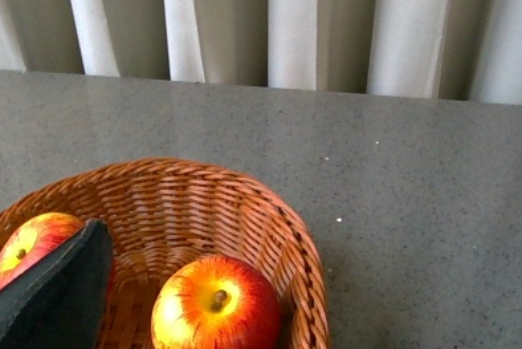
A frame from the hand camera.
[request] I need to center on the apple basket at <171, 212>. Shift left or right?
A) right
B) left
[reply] B
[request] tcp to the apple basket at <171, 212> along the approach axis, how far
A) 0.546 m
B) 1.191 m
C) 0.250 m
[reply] C
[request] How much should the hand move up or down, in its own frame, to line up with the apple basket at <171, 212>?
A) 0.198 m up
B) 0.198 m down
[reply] B
